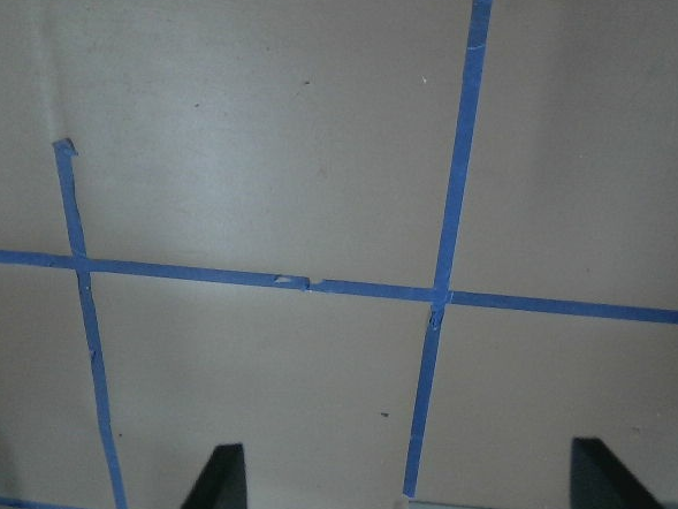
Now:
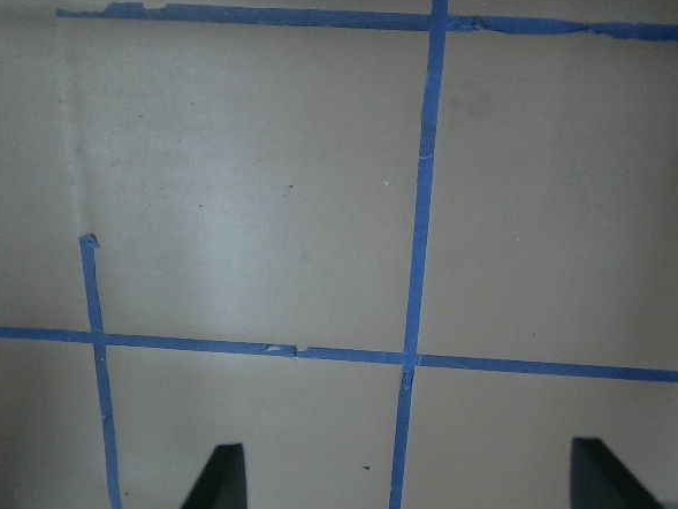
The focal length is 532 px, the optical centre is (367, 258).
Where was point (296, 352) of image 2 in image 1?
[309, 285]
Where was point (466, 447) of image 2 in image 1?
[498, 395]
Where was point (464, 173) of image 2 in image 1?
[521, 70]
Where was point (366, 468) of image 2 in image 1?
[384, 415]
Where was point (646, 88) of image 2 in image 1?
out of view
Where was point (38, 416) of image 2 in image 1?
[17, 349]
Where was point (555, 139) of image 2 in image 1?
[638, 28]
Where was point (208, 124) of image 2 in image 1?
[206, 0]
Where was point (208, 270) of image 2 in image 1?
[207, 185]
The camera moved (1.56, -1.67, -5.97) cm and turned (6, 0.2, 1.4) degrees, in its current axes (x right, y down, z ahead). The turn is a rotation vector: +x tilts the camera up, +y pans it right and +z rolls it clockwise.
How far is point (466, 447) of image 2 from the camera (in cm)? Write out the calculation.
Same point in image 1: (498, 395)
Lens distortion: small
Without the rotation = (498, 395) rotated by (-6, -0.2, -1.4) degrees = (504, 453)
Disparity in x = 504 − 466 = 38 px
Pixels from centre = 504 − 367 = 137 px
Depth = (focal length × move right − pixels from centre × move ahead) ÷ disparity = (532 × 1.56 − 137 × (-5.97)) ÷ 38 = (829.92 − (-817.89)) ÷ 38 = 1647.81 ÷ 38 = 43.4 cm
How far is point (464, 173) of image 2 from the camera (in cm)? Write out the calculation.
Same point in image 1: (521, 70)
Lens distortion: small
Without the rotation = (521, 70) rotated by (-6, -0.2, -1.4) degrees = (510, 127)
Disparity in x = 510 − 464 = 46 px
Pixels from centre = 510 − 367 = 143 px
Depth = (focal length × move right − pixels from centre × move ahead) ÷ disparity = (532 × 1.56 − 143 × (-5.97)) ÷ 46 = (829.92 − (-853.71)) ÷ 46 = 1683.63 ÷ 46 = 36.6 cm
